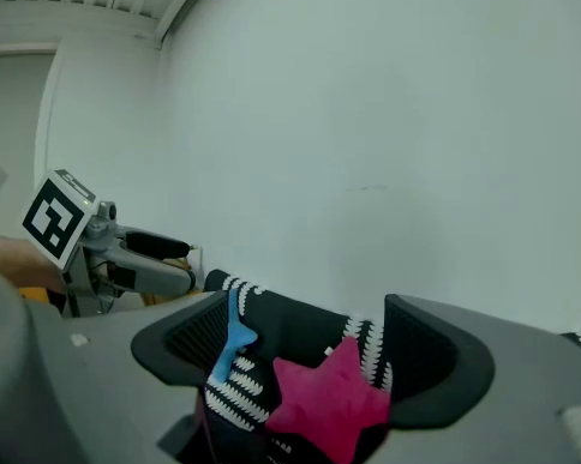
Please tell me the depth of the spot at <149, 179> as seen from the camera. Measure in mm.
1293 millimeters
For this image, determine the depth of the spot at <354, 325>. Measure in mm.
450 millimeters
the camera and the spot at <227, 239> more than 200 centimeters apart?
no
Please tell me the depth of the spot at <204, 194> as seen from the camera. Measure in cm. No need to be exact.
87 centimeters
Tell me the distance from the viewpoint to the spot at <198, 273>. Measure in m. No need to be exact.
1.07 meters
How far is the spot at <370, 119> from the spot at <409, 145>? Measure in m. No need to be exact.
0.11 meters
